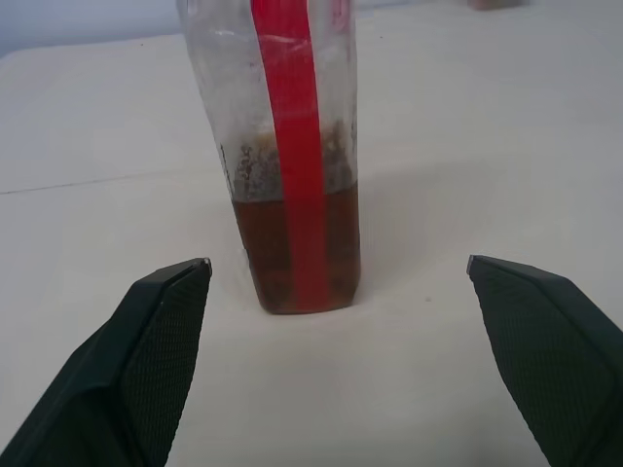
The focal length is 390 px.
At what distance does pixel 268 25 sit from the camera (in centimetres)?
9.7

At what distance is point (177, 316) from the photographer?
0.078 m

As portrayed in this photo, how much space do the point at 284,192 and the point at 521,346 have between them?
0.080 metres

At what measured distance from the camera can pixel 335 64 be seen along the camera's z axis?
10.4 cm

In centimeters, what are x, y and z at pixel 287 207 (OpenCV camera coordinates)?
(-0.9, -0.9, 13.0)

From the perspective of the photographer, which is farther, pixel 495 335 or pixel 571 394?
pixel 495 335

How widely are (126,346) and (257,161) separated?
0.239ft

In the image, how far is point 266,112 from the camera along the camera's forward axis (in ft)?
0.364

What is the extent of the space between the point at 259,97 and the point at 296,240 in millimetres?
51

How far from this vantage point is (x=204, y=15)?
9.7cm

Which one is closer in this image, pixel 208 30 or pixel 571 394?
pixel 571 394

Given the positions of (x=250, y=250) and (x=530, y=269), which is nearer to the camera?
(x=530, y=269)

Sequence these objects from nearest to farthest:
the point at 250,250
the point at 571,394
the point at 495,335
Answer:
the point at 571,394 → the point at 495,335 → the point at 250,250

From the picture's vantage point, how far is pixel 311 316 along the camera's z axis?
0.531 feet

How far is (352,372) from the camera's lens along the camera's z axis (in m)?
0.139

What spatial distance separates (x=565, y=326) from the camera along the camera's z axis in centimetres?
6.6

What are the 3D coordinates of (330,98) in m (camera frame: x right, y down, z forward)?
(0.005, -0.039, 0.110)

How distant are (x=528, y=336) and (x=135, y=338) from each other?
0.074 m

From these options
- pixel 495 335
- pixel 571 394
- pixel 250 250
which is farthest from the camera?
pixel 250 250

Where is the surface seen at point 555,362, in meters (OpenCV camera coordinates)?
(0.043, 0.023, 0.069)

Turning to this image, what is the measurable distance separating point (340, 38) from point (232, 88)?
0.032 m

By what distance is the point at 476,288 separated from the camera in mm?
100
